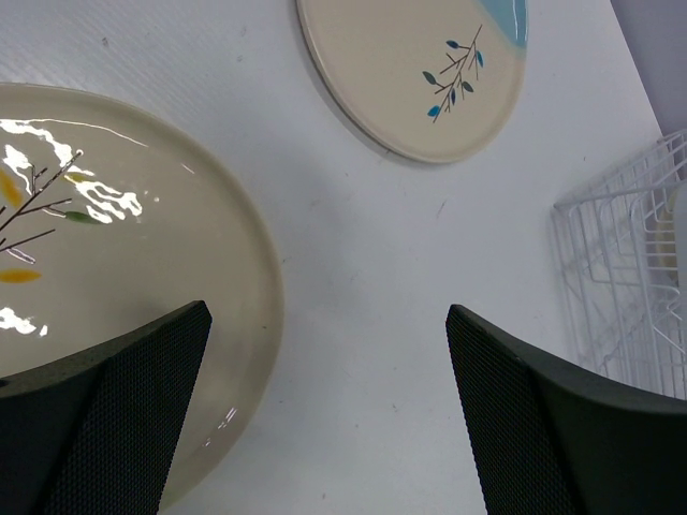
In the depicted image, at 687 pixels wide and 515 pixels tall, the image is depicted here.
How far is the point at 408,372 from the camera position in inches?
12.18

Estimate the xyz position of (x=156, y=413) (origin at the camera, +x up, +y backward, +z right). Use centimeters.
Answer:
(-4.0, -11.0, -4.9)

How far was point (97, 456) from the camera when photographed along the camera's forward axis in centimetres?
8.4

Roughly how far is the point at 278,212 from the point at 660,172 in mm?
496

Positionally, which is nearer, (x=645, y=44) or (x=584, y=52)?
(x=584, y=52)

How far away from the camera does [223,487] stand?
0.787 feet

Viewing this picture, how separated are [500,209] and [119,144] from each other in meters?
0.28

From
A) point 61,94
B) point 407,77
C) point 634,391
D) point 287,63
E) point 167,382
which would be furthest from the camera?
point 407,77

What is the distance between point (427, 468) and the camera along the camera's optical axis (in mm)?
330

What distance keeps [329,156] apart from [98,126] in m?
0.12

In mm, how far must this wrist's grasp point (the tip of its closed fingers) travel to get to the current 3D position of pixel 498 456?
72

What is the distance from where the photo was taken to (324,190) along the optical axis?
10.20 inches

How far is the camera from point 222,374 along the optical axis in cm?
22.9

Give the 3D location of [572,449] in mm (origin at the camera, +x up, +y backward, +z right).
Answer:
(-31, -68, 38)

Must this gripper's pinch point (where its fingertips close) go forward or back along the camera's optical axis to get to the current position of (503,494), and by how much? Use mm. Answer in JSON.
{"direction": "back", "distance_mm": 52}

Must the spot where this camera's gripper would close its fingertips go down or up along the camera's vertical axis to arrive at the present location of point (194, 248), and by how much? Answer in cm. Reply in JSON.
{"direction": "up", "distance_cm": 2.4}

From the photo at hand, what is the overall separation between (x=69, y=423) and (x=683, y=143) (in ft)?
2.18

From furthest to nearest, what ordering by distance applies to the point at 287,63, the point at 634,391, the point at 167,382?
1. the point at 287,63
2. the point at 167,382
3. the point at 634,391

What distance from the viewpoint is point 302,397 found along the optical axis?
26.3 cm

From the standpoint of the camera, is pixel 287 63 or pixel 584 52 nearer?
pixel 287 63

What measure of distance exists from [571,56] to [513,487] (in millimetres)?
418

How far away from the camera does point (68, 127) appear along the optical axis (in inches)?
7.18

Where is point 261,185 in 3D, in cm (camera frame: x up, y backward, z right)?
(4.2, -23.7, -4.5)

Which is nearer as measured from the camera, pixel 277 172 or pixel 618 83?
pixel 277 172

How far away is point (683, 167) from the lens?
524mm

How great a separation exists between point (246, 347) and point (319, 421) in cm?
7.7

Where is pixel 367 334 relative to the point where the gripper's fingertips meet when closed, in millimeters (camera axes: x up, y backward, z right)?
(-33, -137, 23)
